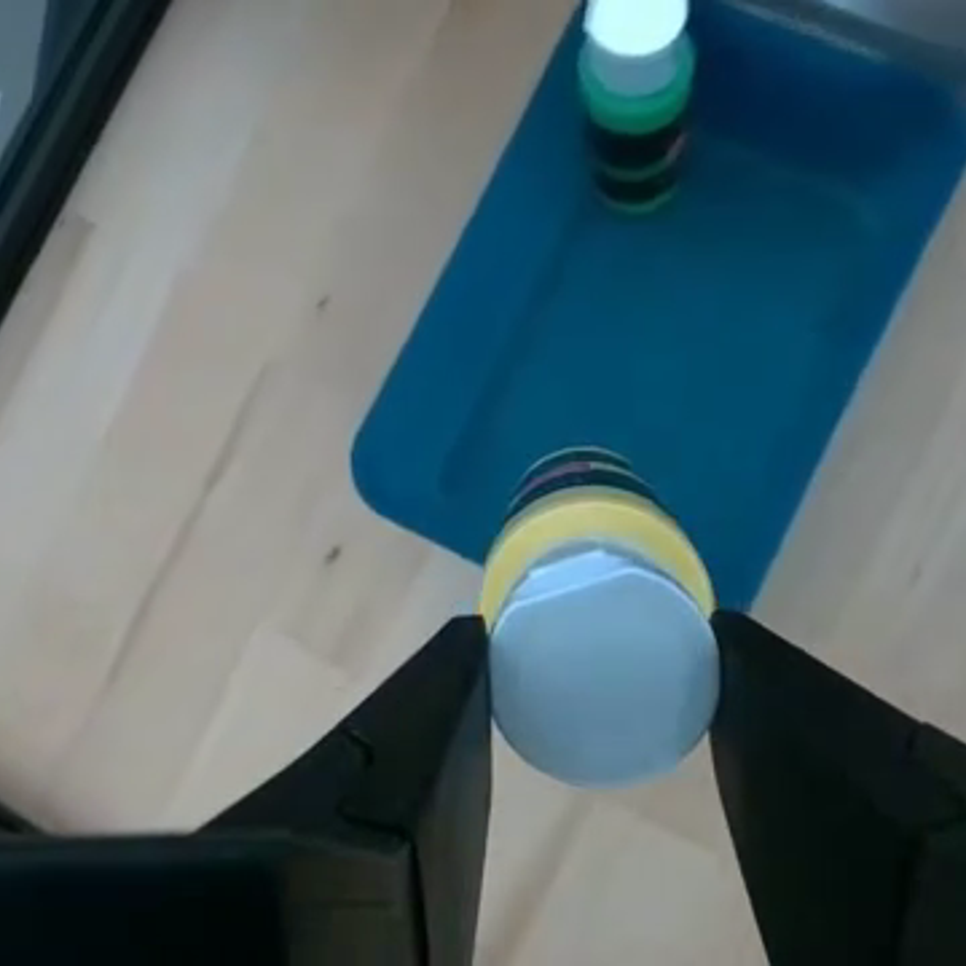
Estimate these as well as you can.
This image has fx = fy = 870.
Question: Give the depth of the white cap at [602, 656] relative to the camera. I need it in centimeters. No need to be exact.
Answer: approx. 9 centimeters

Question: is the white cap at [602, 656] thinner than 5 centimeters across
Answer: yes

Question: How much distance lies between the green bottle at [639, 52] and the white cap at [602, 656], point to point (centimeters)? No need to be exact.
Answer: approx. 19 centimeters

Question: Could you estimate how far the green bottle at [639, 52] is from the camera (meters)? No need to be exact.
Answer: approx. 0.23 meters

